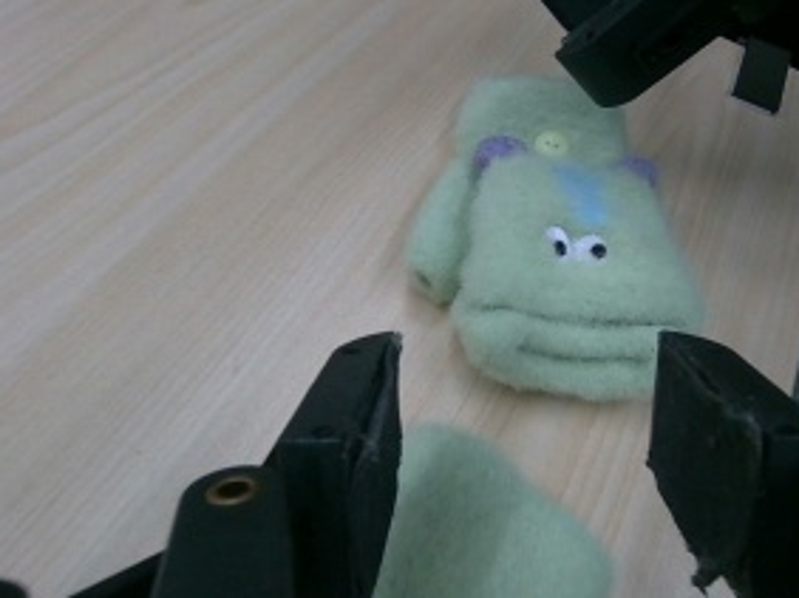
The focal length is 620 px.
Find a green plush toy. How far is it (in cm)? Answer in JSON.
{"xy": [542, 247], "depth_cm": 16.7}
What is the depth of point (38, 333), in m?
0.16
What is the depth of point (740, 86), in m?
0.26
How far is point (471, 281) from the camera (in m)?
0.17
